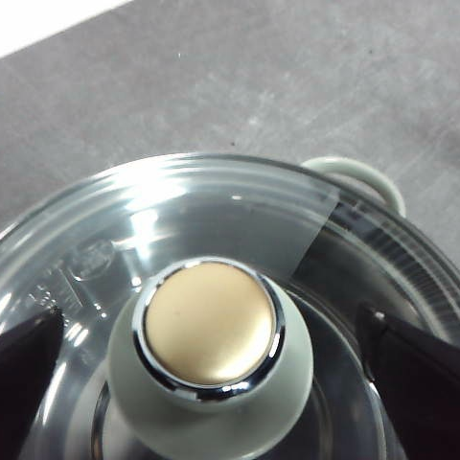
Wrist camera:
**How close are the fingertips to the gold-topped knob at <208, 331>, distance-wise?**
0.5 centimetres

